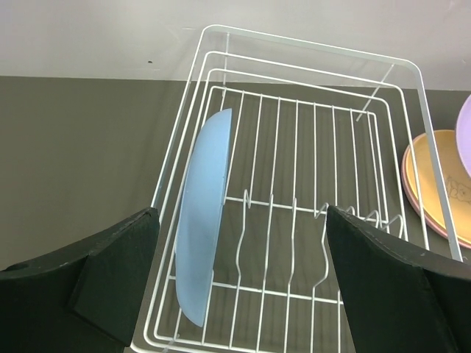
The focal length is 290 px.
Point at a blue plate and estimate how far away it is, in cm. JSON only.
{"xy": [202, 228], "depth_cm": 19.5}
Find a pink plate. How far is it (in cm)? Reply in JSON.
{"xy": [438, 232], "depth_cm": 38.9}
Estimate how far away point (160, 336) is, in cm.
31.2
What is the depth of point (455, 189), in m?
0.443
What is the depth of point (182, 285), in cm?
20.6
